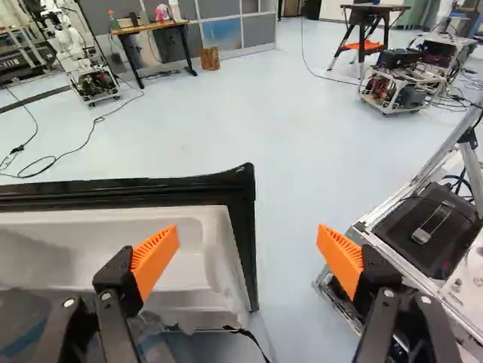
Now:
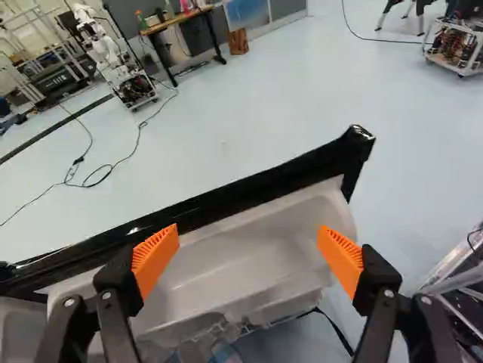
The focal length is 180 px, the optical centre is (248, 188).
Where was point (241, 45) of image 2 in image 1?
[213, 62]
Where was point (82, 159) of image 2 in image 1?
[22, 149]
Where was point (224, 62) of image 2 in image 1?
[195, 74]
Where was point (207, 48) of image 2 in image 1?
[179, 59]
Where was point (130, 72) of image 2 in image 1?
[92, 66]
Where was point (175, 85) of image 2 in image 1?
[141, 87]
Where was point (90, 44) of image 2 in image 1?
[52, 33]
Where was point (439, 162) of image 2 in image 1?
[358, 177]
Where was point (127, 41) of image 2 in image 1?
[94, 37]
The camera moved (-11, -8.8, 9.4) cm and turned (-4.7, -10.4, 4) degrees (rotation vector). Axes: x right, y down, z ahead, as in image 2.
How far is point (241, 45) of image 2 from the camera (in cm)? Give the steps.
Match in image 1: (213, 62)
Lens distortion: small
Corrected for the turn = (213, 62) rotated by (4.7, 10.4, -4) degrees = (235, 44)
Parallax in x = 235 - 241 = -6 px, too small to triangulate
Depth: about 288.3 cm
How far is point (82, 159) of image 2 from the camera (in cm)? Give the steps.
Match in image 1: (22, 149)
Lens distortion: too large to triangulate
Depth: about 205.6 cm
